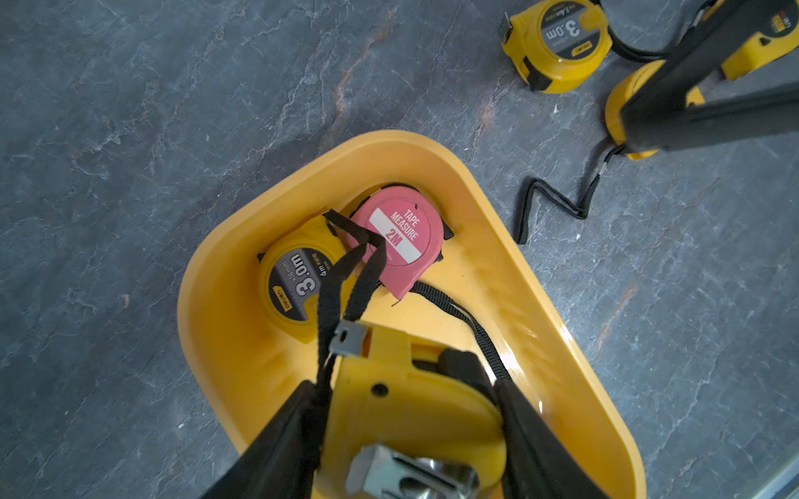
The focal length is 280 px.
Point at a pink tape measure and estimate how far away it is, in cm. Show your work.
Position in the image: (398, 213)
Opposite edges: (366, 200), (428, 267)
Span in pixels = √((428 − 366)² + (267 − 200)²) = 91 px
Physical span ≈ 5.6 cm
Depth = focal length × physical span / span in pixels = 280 × 5.6 / 91 = 17.2 cm
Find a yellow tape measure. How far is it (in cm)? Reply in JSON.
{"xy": [556, 38], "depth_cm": 18.6}
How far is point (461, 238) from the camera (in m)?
0.19
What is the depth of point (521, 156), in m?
0.21
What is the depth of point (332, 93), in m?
0.21
